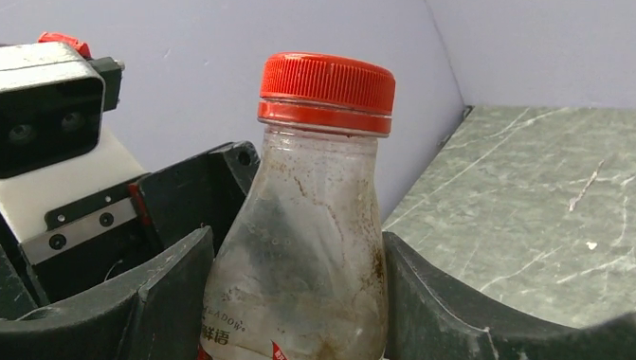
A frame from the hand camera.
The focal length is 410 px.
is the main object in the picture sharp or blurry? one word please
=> sharp
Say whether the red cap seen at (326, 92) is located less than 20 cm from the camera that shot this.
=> Yes.
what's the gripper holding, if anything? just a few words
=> a clear plastic bottle
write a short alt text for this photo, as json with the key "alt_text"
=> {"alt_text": "a dirty clear plastic bottle with a red cap between dark gripper fingers, next to a green marble-patterned surface"}
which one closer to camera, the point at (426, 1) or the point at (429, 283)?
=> The point at (429, 283).
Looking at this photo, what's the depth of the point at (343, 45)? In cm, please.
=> 69.1 cm.
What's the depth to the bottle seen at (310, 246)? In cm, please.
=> 11.1 cm.
